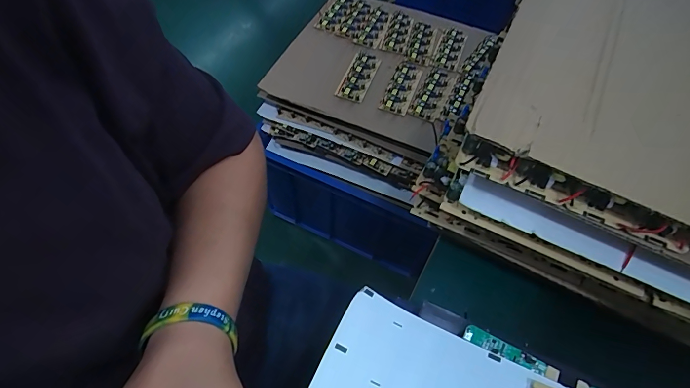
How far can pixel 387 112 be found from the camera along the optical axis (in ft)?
2.651

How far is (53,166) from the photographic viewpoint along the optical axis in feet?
0.600

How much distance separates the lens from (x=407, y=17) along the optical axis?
0.962 meters

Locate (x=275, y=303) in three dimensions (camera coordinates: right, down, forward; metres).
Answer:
(-0.083, 0.131, 0.464)

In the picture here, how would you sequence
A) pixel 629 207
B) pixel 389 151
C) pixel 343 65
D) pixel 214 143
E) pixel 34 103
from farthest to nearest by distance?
pixel 343 65 > pixel 389 151 > pixel 214 143 > pixel 629 207 > pixel 34 103

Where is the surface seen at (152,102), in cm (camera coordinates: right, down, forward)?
(-11.8, -5.6, 23.8)

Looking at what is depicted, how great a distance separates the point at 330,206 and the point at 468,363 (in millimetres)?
739

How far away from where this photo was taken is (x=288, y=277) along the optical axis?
1.682ft

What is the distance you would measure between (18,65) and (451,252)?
33.6 cm

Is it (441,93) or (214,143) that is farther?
(441,93)

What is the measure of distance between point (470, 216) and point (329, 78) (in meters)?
0.751

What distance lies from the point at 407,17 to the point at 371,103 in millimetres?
309

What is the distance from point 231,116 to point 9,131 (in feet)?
0.601

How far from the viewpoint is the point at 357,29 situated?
936 mm

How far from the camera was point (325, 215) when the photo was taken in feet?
3.340

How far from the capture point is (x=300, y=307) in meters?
0.467

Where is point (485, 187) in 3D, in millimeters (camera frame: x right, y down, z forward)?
(97, -5, 268)

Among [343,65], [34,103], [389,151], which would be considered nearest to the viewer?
[34,103]

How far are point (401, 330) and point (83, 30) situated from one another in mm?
243

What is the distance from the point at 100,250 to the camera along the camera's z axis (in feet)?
0.669

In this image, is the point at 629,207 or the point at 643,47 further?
the point at 643,47

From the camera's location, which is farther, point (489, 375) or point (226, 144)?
point (226, 144)

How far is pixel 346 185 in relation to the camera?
866 mm
